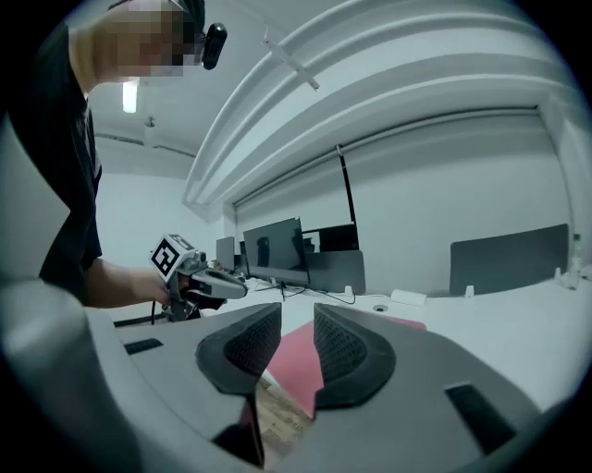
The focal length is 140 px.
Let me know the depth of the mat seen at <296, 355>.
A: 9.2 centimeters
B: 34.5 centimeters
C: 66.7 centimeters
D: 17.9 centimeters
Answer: B
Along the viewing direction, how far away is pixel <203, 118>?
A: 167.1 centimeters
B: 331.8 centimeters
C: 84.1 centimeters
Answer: A
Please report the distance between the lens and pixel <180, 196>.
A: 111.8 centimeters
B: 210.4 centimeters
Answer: B
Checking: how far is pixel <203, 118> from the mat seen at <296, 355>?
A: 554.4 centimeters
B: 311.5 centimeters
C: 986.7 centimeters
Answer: B
